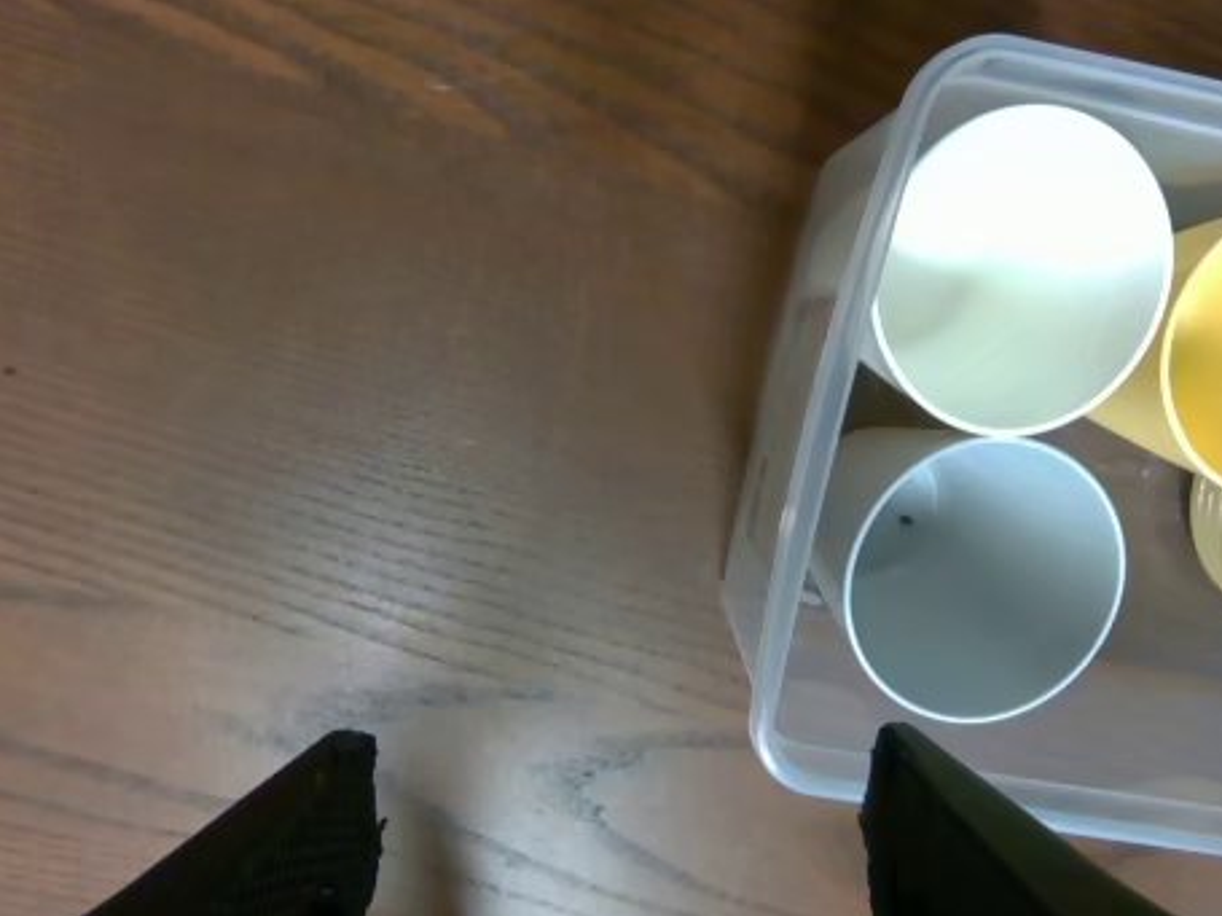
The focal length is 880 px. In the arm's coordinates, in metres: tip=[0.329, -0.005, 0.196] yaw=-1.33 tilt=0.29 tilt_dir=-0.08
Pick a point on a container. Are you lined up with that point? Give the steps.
Container: at (1201, 753)
Spot straight below the gripper: (545, 449)
Gap right in the image ≈ 0.260 m
Gap up in the image ≈ -0.125 m
Image right, in the arm's axes = (cos(yaw), sin(yaw)) = (cos(-1.33), sin(-1.33)) = (0.238, -0.971)
Image up, in the arm's axes = (-sin(yaw), cos(yaw)) = (0.971, 0.238)
Move = gap right × image right + gap up × image up = 0.260 × (0.238, -0.971) + (-0.125) × (0.971, 0.238) = (-0.059, -0.282) m
New position = tip + move = (0.329, -0.005) + (-0.059, -0.282) = (0.270, -0.287) m
Length of the move = √((-0.059)² + (-0.282)²) = 0.288 m
Lined up (within 0.02 m)? 0.288 ≥ 0.02, so no
